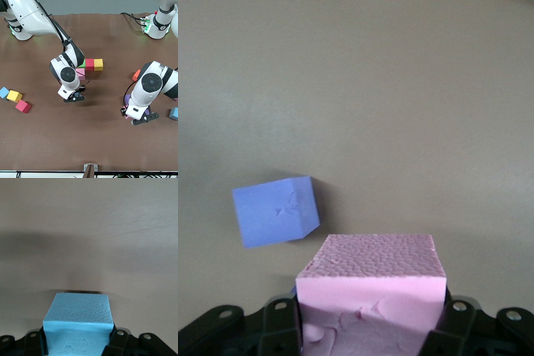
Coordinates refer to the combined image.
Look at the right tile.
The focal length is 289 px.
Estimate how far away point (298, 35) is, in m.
0.33
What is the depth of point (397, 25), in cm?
32.5
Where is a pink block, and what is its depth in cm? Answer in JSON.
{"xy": [370, 275], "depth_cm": 11.2}
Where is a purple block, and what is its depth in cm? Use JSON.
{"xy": [277, 211], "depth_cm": 27.7}
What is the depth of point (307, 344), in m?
0.11
